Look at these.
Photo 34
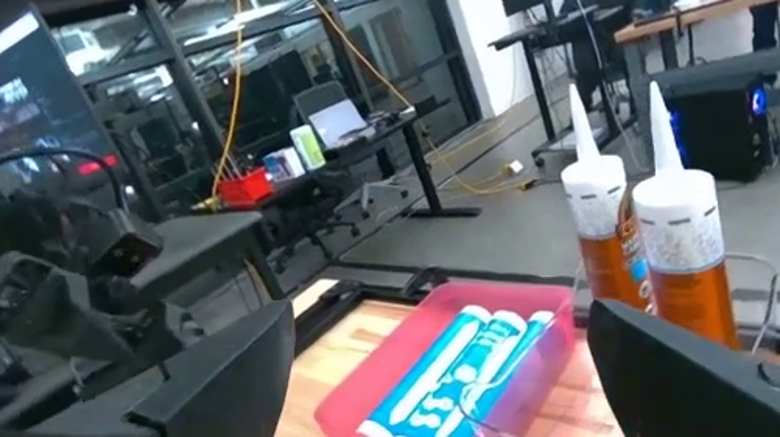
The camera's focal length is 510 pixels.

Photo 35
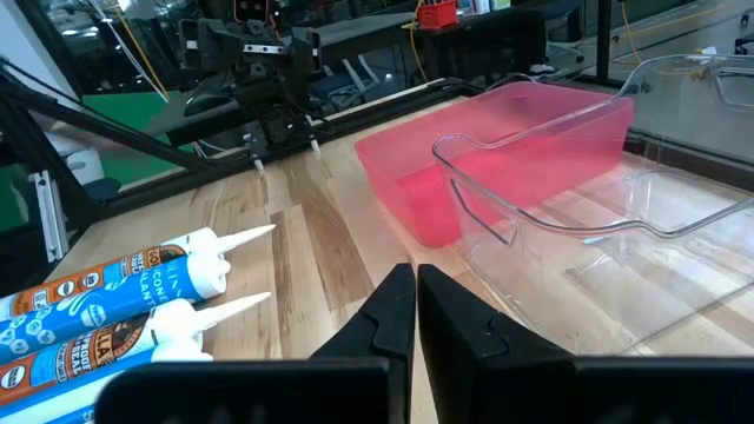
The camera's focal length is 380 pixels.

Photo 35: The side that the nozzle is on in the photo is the left.
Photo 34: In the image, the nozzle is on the right.
